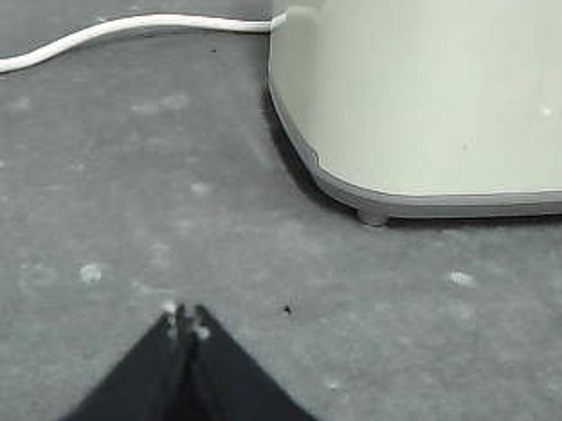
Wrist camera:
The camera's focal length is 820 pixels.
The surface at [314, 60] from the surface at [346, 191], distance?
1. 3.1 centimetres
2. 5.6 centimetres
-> 2
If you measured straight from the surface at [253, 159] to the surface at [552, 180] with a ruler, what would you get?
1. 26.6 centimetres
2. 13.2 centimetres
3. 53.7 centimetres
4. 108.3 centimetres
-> 2
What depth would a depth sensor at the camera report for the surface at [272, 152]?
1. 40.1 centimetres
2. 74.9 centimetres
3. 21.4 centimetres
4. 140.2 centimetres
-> 1
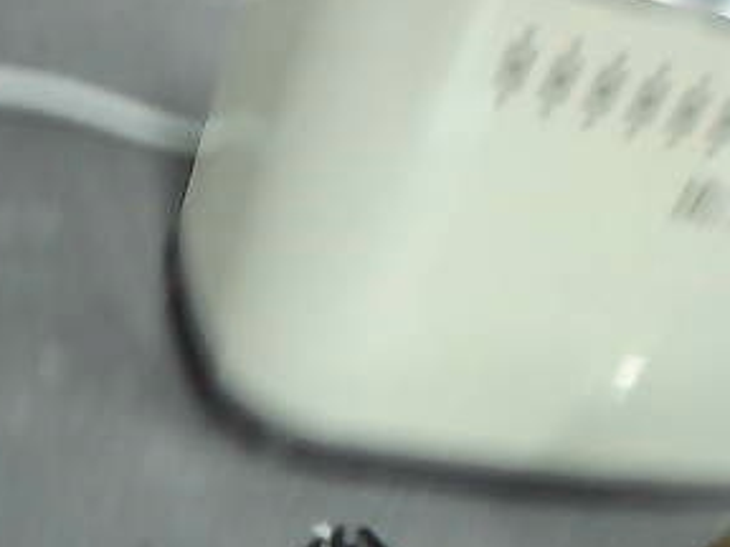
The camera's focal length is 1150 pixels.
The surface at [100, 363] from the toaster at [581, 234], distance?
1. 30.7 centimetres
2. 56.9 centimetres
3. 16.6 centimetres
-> 3
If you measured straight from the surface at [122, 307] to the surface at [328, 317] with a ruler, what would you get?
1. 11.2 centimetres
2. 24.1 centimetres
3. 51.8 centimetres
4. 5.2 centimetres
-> 1
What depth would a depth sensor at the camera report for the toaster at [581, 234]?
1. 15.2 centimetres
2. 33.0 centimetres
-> 2
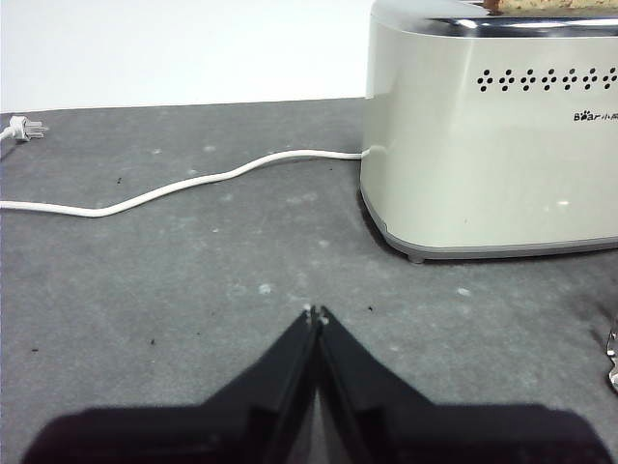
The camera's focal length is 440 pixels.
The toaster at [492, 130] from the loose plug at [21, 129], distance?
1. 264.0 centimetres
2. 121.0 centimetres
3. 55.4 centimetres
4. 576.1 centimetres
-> 3
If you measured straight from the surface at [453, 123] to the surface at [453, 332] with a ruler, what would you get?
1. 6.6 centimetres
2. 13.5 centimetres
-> 2
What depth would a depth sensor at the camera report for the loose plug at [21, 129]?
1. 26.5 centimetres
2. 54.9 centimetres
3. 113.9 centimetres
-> 2
